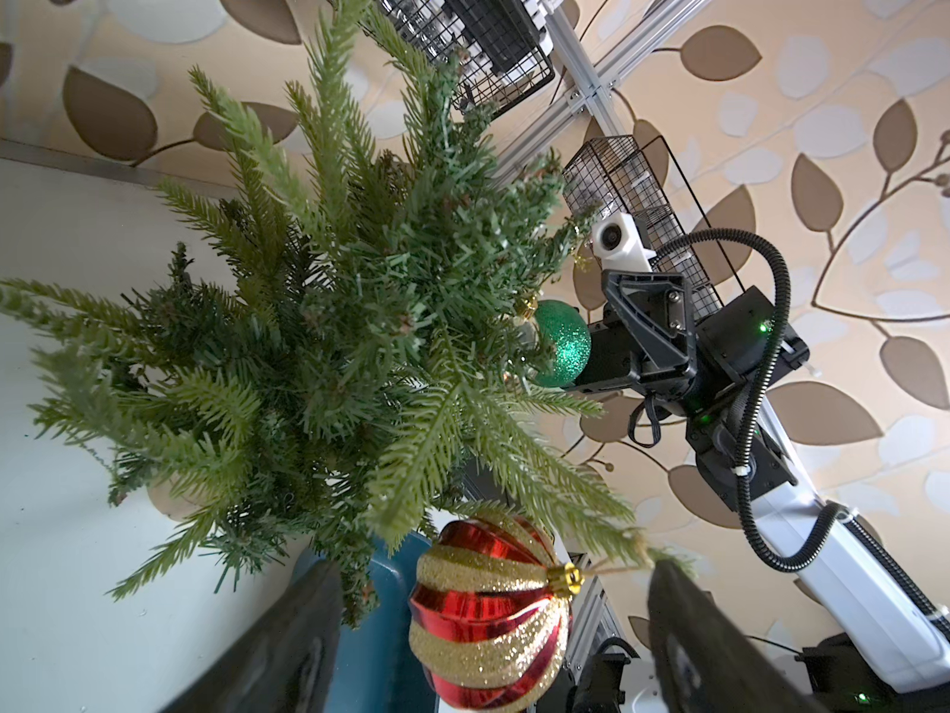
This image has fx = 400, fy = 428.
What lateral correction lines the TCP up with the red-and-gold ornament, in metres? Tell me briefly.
0.002 m left, approximately.
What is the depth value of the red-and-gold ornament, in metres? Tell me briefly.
0.155 m, roughly.
